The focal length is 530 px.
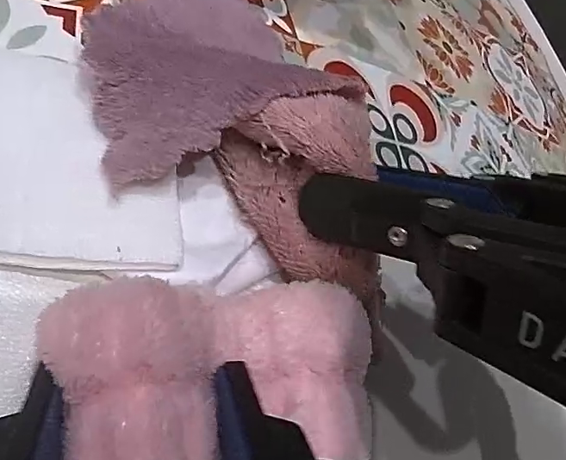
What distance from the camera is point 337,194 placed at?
5.55 inches

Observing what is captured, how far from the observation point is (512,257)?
0.089 meters

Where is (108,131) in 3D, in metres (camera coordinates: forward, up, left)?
(0.156, 0.031, 0.053)

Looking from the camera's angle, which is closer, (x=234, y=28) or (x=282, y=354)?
(x=282, y=354)

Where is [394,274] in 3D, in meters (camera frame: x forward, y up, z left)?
(0.208, -0.017, -0.045)

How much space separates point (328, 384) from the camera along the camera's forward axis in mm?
129

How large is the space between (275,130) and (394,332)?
0.091 meters

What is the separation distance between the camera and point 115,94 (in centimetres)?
14.9

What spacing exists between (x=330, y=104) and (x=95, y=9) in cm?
10.3

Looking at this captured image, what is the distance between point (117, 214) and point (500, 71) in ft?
1.100

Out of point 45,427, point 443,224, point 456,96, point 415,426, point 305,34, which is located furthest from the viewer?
point 456,96

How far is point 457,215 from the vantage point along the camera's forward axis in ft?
0.365

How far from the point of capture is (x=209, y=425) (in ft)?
0.348

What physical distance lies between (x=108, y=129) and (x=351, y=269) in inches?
3.35

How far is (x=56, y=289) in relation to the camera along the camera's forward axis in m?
0.134

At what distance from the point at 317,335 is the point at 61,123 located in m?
0.101

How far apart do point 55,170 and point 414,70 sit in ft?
0.716

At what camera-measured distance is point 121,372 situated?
99 mm

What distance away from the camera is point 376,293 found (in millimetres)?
162

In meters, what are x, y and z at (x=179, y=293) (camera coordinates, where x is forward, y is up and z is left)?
(0.115, -0.014, 0.023)

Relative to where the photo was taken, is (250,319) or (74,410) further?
(250,319)

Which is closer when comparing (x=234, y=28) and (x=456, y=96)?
(x=234, y=28)

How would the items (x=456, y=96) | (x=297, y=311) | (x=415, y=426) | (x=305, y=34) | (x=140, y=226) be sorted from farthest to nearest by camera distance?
(x=456, y=96) > (x=305, y=34) > (x=415, y=426) > (x=140, y=226) > (x=297, y=311)
